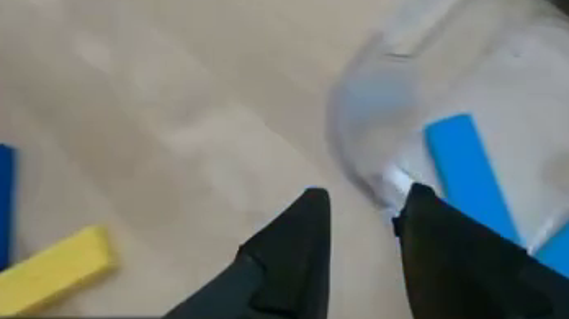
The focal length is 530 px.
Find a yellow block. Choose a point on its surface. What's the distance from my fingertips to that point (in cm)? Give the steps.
Where the fingertips would meet: pixel (373, 205), depth ≈ 10.9 cm
Yellow block: pixel (64, 267), depth ≈ 27.5 cm
Forward = object depth - fingertip depth = 27.5 - 10.9 = 16.6 cm
Right of the fingertips ≈ -14.4 cm
Down from the fingertips ≈ 6.1 cm
Total distance = √(forward² + right² + down²) = √(16.6² + (-14.4)² + 6.1²) = 22.8 cm
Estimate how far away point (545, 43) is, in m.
0.290
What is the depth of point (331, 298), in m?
0.264
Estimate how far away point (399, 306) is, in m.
0.258
